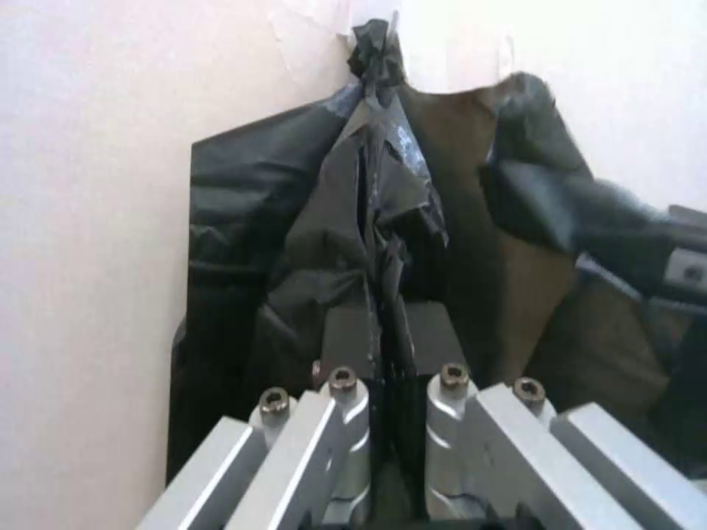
Measured in 3D, the distance from pixel (x=254, y=80) to pixel (x=202, y=112) is 1.8 inches.
Measured in 3D, the distance from pixel (x=238, y=67) to pixel (x=91, y=188) is 5.0 inches.
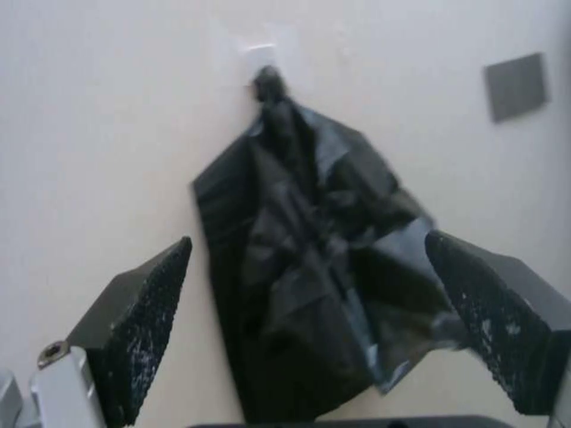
Measured in 3D, the distance from pixel (x=60, y=277) to pixel (x=23, y=54) is 6.5 inches.
Measured in 3D, the distance from pixel (x=35, y=131) to pixel (x=31, y=24) is 3.0 inches.
